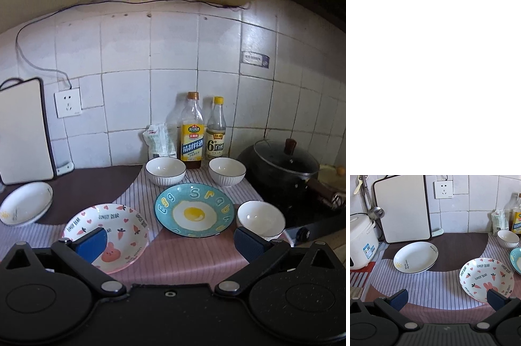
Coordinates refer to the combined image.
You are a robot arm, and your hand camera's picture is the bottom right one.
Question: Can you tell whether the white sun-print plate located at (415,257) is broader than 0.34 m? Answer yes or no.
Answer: no

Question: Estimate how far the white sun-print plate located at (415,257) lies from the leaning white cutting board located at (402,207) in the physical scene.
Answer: 0.260 m

